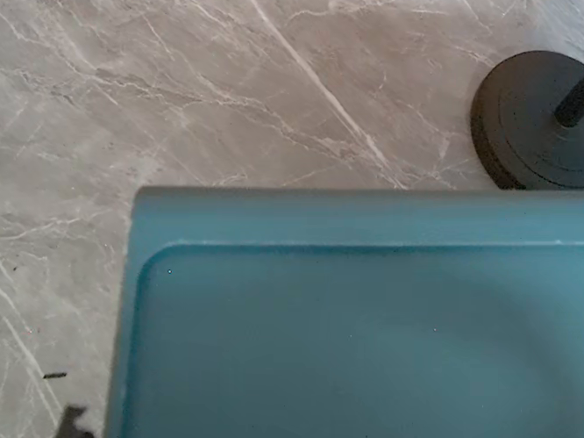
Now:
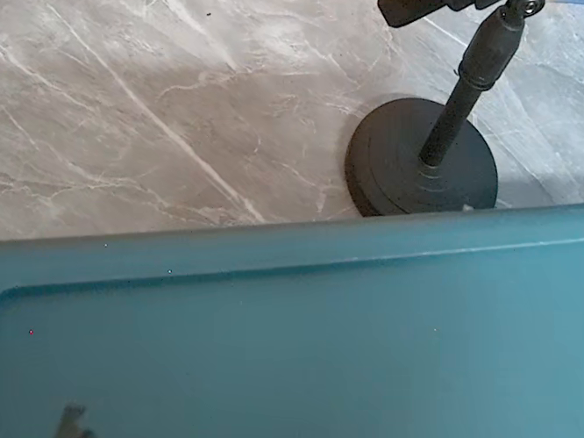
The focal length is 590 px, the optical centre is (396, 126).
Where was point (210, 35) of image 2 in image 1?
out of view
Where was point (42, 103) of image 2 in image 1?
[179, 13]
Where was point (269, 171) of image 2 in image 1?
[393, 110]
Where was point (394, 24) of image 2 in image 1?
out of view
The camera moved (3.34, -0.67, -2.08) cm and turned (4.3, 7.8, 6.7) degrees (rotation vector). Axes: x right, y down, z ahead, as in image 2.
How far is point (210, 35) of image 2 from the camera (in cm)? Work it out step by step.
Same point in image 1: out of view, so can't triangulate
Depth by eye: about 45.7 cm
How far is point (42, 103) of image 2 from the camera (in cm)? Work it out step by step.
Same point in image 1: (179, 13)
Lens distortion: small, but non-square pixels can throw off triangulation
Depth by eye: about 39.0 cm
